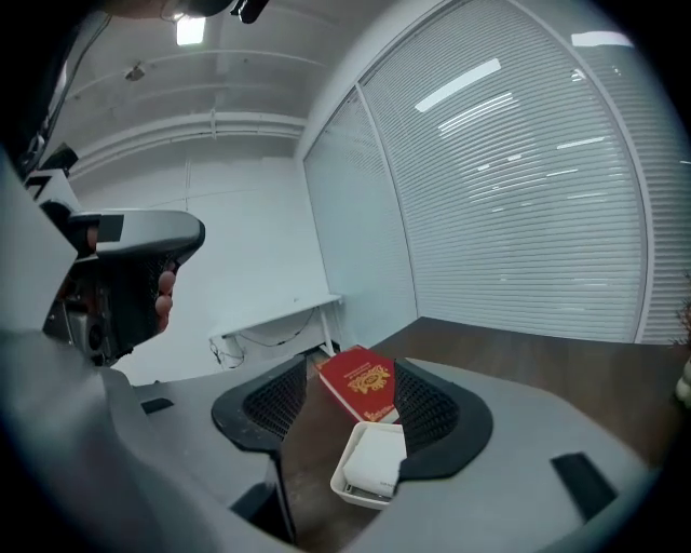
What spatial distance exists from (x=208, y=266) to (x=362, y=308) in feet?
4.95

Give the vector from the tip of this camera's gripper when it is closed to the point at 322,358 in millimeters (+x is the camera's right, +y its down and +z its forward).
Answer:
(-285, 890, 1712)

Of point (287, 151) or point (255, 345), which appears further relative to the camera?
point (287, 151)

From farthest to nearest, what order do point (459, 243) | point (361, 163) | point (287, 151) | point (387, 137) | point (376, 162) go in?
point (287, 151) > point (361, 163) > point (376, 162) > point (387, 137) > point (459, 243)

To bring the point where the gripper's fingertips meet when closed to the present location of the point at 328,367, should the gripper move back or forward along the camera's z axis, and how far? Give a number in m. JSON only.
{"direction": "forward", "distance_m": 0.331}

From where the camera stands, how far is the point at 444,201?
2.051 ft

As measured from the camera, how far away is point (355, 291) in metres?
1.38

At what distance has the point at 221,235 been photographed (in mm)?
1356

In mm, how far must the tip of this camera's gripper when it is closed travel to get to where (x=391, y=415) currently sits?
273

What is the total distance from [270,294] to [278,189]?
1157mm

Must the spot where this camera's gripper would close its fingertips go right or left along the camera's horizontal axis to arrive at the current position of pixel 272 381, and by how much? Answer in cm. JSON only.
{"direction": "left", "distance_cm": 3.2}

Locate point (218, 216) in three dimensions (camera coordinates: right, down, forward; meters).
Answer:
(-1.294, -0.630, 1.339)

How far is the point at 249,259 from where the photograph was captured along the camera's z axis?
1477 mm

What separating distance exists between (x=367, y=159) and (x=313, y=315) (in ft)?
4.89

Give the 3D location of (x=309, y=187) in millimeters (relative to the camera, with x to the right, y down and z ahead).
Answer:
(-407, -995, 1614)

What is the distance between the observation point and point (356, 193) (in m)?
1.07

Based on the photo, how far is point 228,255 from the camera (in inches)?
54.55

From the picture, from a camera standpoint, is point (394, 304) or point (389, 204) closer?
point (389, 204)

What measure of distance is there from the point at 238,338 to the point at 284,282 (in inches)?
28.53

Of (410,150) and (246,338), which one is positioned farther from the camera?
(246,338)

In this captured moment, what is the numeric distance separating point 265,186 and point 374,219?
137.2 cm

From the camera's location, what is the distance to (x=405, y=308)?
3.203 ft

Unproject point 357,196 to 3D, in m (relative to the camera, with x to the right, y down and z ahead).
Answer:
(0.078, -0.582, 1.071)

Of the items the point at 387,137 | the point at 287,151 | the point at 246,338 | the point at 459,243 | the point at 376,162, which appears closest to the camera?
the point at 459,243

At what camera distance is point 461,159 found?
1.636 ft

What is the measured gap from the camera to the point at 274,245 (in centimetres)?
158.4

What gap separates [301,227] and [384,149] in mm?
1172
